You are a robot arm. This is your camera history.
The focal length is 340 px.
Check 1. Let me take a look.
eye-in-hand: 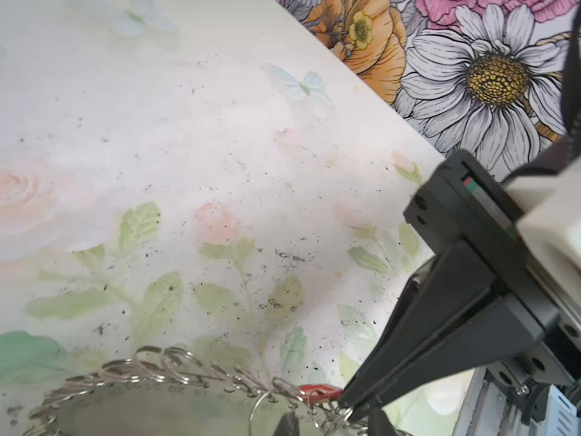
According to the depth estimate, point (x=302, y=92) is 54.7 cm from the camera.
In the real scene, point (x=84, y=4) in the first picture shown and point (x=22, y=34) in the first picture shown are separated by 10.6 cm, point to point.
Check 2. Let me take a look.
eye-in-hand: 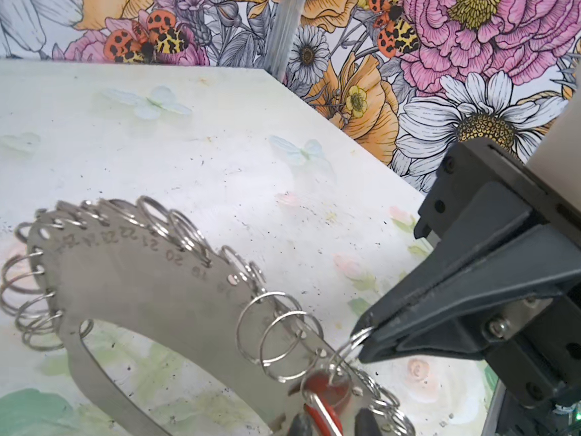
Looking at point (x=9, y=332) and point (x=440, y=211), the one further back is point (x=9, y=332).
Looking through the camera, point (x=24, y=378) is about 24.3 cm away.
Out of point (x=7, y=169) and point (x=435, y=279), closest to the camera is point (x=435, y=279).
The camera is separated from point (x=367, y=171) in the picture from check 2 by 63.1 cm.
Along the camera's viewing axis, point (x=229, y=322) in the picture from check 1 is 27.7 cm out.
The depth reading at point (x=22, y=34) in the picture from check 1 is 40.0 cm.
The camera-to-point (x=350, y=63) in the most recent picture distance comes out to 76.6 cm.
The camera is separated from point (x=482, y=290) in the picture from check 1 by 11.8 cm.
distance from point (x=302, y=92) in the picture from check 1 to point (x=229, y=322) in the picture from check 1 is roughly 38.2 cm
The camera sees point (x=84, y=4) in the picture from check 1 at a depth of 47.5 cm.
